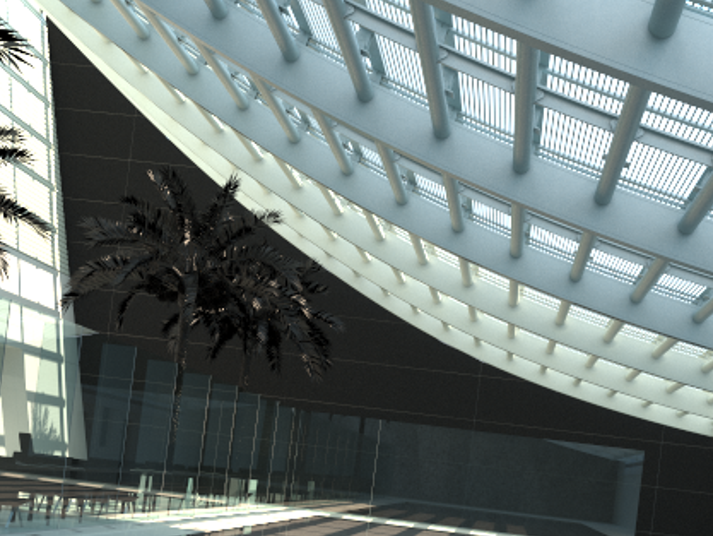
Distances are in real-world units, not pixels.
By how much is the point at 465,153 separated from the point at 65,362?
5821mm

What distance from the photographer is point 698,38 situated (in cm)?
1048

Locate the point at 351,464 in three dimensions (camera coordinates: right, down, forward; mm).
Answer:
(-136, 5303, 39804)

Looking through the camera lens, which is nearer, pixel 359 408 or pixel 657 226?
pixel 657 226

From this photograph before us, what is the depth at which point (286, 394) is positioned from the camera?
1636 inches

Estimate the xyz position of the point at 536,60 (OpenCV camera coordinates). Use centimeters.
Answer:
(146, -166, 1241)

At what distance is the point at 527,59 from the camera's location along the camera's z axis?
12297mm

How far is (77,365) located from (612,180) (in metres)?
7.74

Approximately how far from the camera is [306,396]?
136 ft

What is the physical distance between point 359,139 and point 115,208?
23.7 meters

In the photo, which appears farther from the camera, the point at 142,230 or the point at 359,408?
the point at 359,408

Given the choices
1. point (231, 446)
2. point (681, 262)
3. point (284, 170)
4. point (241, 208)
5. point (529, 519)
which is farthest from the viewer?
point (241, 208)

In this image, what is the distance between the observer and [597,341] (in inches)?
1116

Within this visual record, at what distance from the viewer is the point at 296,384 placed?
41.6 meters

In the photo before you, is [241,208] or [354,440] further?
[241,208]

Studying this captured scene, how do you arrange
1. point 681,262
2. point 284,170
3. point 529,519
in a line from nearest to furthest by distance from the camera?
1. point 681,262
2. point 284,170
3. point 529,519

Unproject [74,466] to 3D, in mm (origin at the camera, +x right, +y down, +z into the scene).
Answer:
(-3728, 2625, 19537)

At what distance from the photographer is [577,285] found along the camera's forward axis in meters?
22.5

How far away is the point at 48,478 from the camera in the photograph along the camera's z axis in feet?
60.6

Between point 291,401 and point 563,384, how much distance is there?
7.54 m

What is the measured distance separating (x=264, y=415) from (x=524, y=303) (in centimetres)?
819

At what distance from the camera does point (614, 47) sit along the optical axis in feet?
34.5

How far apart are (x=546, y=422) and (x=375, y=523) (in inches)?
250
